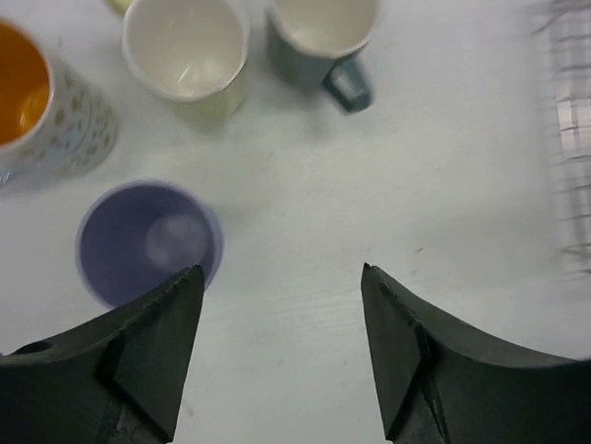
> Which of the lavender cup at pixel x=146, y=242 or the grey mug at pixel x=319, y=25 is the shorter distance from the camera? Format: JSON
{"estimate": "grey mug"}
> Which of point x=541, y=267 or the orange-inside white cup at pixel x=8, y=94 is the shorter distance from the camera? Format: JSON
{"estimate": "orange-inside white cup at pixel x=8, y=94"}
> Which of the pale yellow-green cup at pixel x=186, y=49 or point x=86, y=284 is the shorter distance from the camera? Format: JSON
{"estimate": "point x=86, y=284"}
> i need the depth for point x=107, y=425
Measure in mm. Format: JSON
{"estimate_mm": 77}
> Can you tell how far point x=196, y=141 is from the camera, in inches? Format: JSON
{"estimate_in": 14.5}
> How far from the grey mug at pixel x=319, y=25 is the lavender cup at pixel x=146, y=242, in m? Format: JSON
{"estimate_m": 0.233}
